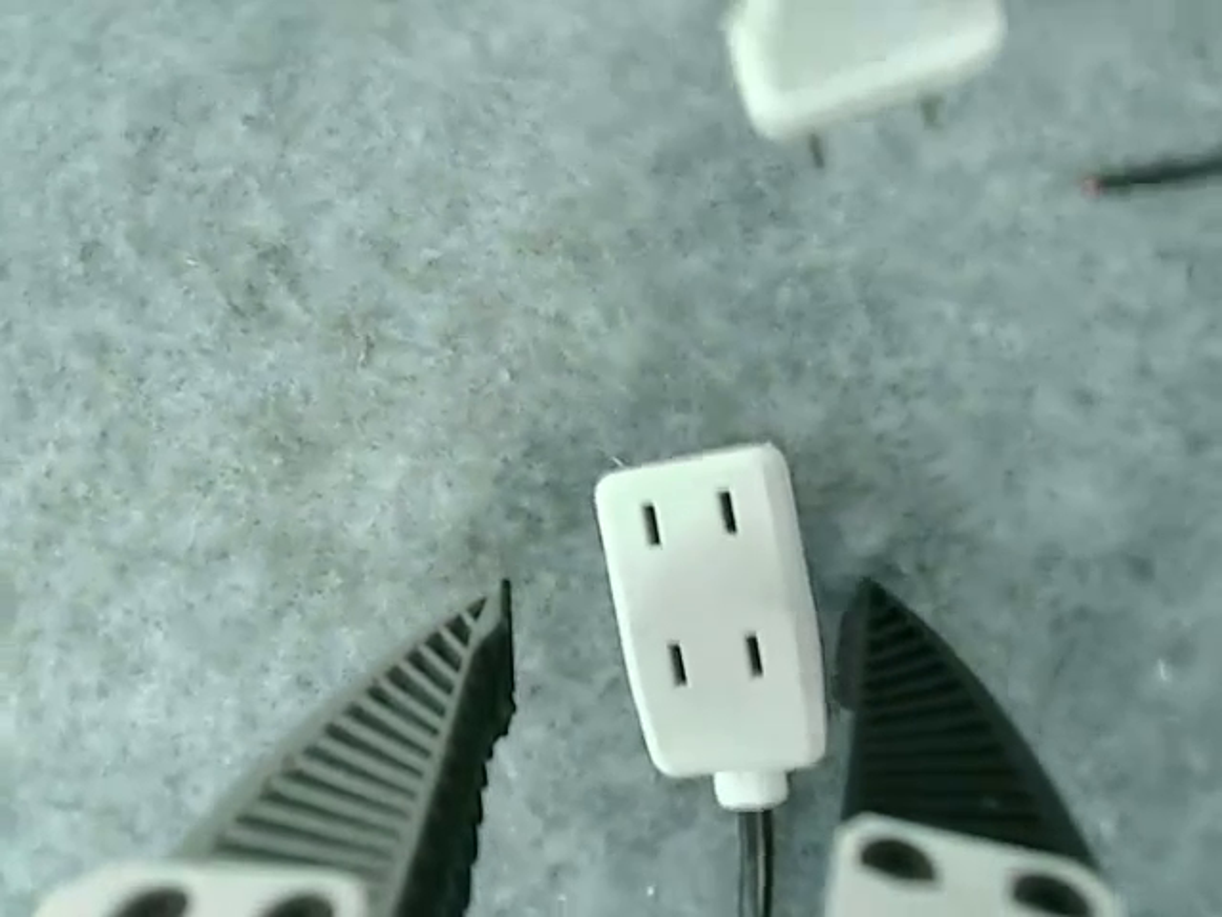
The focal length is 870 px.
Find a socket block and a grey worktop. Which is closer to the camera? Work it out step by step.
Socket block: at (701, 574), depth ≈ 13.3 cm
Grey worktop: at (247, 287), depth ≈ 16.2 cm
Compare the depths: 13.3 < 16.2
Closer: socket block
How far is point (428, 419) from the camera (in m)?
0.15
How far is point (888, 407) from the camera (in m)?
0.14
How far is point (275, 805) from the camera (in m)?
0.08
